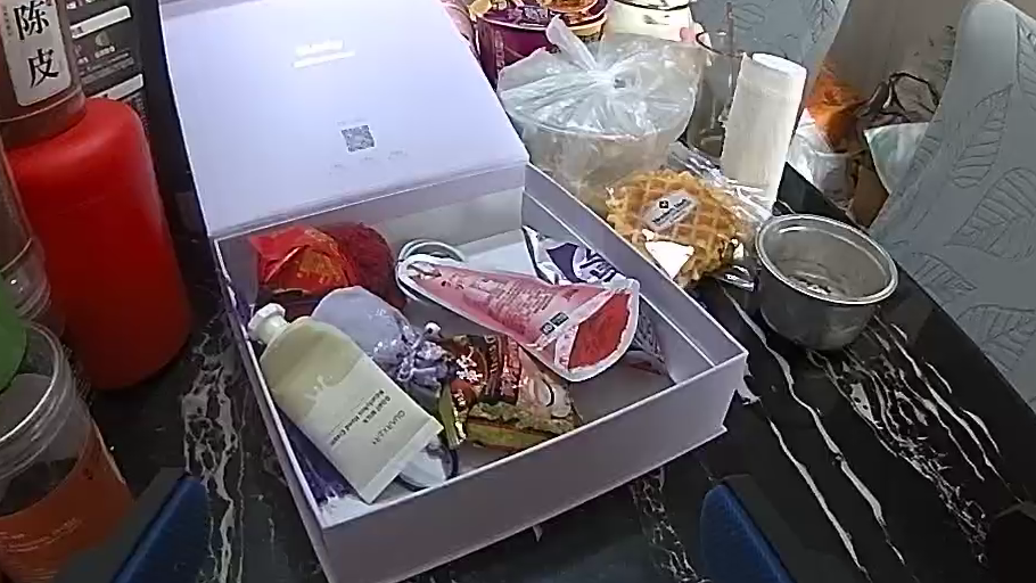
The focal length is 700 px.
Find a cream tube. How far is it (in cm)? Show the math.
Position in the image: (347, 407)
Endpoints: (252, 318), (405, 465)
Size in the image = sqrt((405 - 252)^2 + (465 - 318)^2) = 212 px
Physical size ≈ 10.2 cm
Depth = focal length * physical size / size in the image = 700 * 10.2 / 212 = 33.7 cm
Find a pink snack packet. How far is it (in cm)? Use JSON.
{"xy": [575, 329], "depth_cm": 35.7}
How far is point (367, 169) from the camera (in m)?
0.45
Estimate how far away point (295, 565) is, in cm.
29.9
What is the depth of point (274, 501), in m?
0.33
